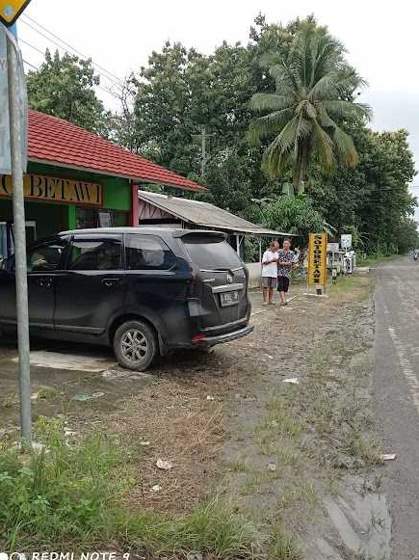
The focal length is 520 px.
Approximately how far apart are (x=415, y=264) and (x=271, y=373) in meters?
54.9

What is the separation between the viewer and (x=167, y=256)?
6.38 meters

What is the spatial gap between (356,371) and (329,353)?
4.16ft

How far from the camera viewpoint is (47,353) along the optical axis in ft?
24.7

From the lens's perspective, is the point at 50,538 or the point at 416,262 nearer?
the point at 50,538

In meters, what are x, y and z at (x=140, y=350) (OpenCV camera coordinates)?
(-0.86, 0.87, 6.54)

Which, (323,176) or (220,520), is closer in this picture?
(220,520)

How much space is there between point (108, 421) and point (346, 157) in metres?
24.5

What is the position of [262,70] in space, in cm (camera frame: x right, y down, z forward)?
(314, -1238, 3051)

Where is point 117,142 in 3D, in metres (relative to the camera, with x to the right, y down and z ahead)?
(-5.85, -8.81, 33.27)

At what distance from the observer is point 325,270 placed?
18.3m

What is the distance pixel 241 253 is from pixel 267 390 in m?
17.7

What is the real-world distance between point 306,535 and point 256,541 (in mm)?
374

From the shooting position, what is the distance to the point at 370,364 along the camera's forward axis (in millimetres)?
7782

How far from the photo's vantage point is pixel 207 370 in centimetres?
692

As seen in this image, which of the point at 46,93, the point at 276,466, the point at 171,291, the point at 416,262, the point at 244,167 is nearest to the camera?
the point at 276,466

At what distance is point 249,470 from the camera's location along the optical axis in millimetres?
3995

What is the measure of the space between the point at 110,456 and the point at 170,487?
1.54 feet

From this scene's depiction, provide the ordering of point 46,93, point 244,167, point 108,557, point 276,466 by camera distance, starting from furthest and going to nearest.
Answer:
point 244,167, point 46,93, point 276,466, point 108,557

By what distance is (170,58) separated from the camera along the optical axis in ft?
102

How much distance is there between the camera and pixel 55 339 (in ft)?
24.3

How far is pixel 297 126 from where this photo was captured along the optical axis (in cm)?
2585

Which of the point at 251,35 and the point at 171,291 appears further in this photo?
the point at 251,35
